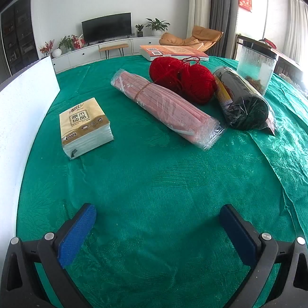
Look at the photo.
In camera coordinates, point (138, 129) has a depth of 165 millimetres.
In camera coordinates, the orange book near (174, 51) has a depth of 382 millimetres.
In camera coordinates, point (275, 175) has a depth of 123 millimetres.
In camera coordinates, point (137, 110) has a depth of 192 millimetres.
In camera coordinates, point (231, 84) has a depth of 159 millimetres.
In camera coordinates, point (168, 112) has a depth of 154 millimetres.
